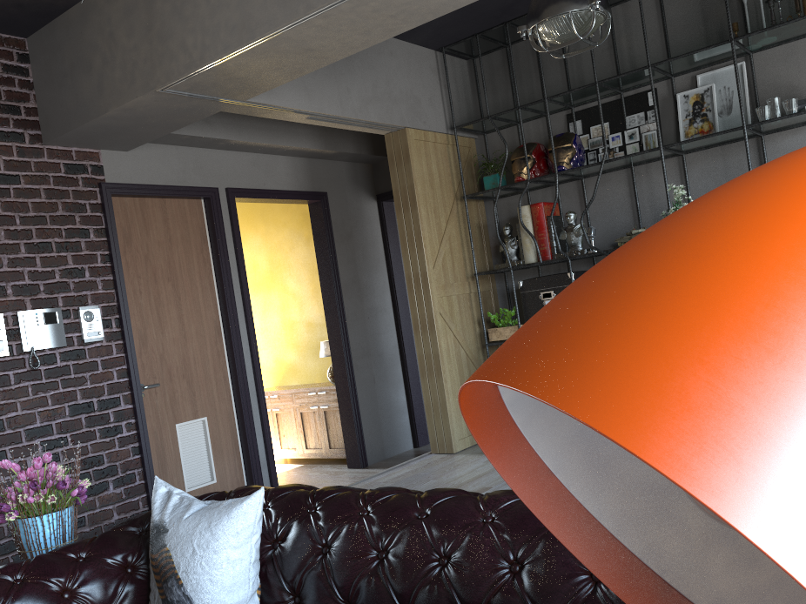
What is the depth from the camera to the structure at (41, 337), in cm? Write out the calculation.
Opposite edges: (29, 309), (37, 368)
Actual span parallel to the image plane ≈ 37.0 cm
Span in the image = √((37 − 29)² + (368 − 309)²) = 60 px
Focal length ≈ 770 px
Depth = focal length × actual span / span in the image = 770 × 37.0 / 60 = 474.8 cm
